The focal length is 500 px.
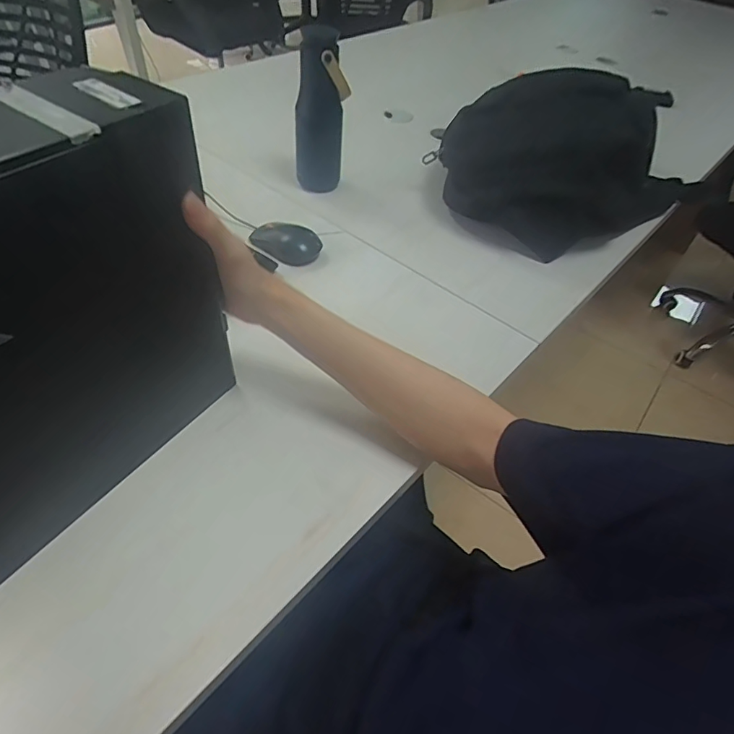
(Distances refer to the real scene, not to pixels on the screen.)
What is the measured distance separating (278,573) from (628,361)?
5.332 ft

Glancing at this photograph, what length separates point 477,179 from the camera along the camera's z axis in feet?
2.358

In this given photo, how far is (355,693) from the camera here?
1.408ft

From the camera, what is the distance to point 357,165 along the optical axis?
33.08 inches

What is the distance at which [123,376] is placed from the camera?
47.5 centimetres

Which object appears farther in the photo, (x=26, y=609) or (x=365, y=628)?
(x=365, y=628)

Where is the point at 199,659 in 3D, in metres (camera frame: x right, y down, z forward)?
(-0.122, 0.214, 0.362)

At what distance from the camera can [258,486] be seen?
1.514 feet

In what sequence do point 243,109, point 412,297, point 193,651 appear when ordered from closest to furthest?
point 193,651
point 412,297
point 243,109

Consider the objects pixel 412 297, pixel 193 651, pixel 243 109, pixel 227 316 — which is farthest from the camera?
pixel 243 109

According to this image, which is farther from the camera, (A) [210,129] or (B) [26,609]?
(A) [210,129]

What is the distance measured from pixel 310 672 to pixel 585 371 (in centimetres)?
140.6

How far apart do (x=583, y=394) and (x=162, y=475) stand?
4.481ft

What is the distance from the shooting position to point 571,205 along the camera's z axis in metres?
0.701

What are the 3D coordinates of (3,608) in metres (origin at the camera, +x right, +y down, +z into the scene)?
(-0.275, 0.183, 0.376)

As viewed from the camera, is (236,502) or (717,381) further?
(717,381)

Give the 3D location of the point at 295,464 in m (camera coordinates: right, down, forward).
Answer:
(-0.069, 0.093, 0.474)

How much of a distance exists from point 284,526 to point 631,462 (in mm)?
282

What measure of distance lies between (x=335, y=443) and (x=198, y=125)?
86.1 cm

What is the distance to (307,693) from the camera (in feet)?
1.417

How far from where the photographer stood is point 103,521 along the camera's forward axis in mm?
426

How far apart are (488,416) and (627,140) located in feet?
1.607

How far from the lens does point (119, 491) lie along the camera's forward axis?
0.448 m
